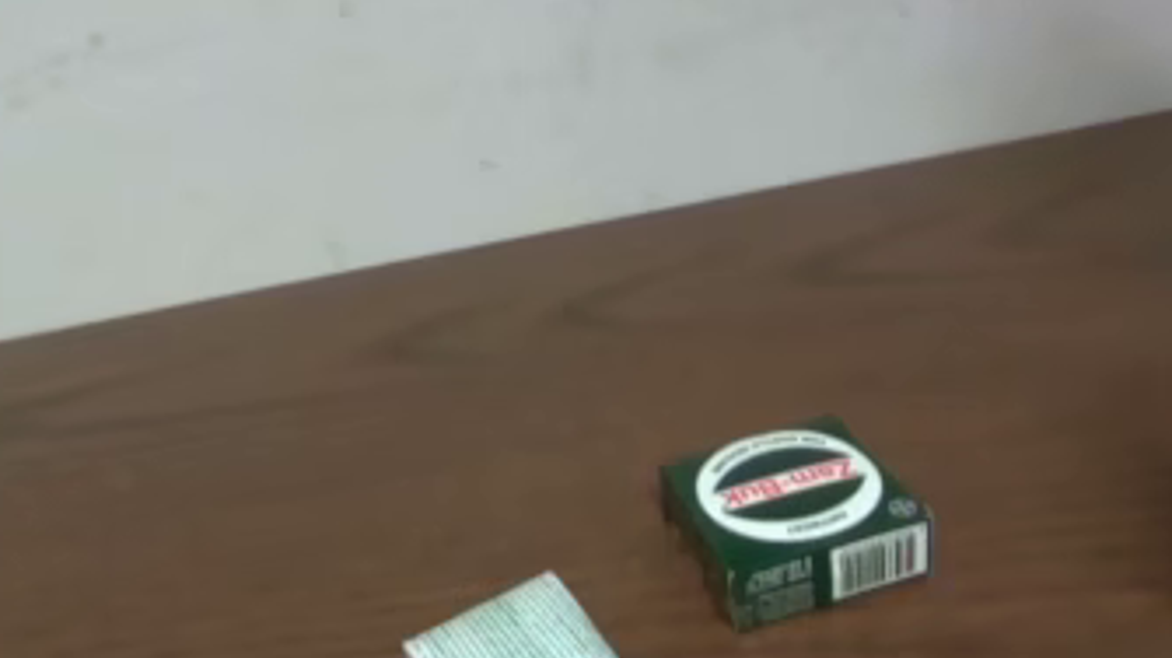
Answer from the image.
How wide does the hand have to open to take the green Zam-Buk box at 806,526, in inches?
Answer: 2.5 in
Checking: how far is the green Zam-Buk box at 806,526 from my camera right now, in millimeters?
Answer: 335 mm
